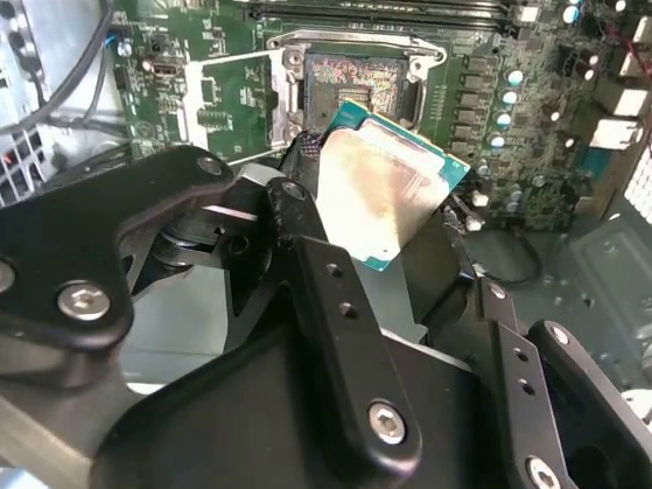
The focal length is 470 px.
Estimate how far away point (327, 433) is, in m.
0.062
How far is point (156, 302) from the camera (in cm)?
26.0
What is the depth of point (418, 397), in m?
0.077
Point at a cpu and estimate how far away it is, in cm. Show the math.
Position in the image: (394, 183)
Endpoints: (320, 155), (425, 220)
Apparent size = √((425 − 320)² + (220 − 155)²) = 123 px
Real size ≈ 4.1 cm
Depth = focal length × real size / apparent size = 470 × 4.1 / 123 = 15.7 cm
